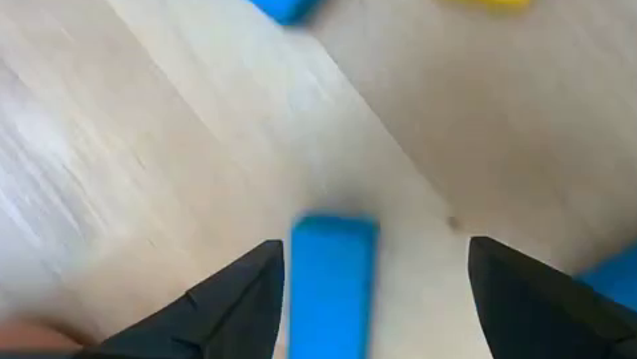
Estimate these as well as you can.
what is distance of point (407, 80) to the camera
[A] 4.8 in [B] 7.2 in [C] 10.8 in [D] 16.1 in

A

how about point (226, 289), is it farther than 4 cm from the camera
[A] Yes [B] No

A

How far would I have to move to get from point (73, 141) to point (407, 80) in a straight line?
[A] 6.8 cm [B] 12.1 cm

B

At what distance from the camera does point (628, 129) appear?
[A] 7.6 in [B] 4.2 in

B

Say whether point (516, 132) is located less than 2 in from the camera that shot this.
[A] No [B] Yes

A

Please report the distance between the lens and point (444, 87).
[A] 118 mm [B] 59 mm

A

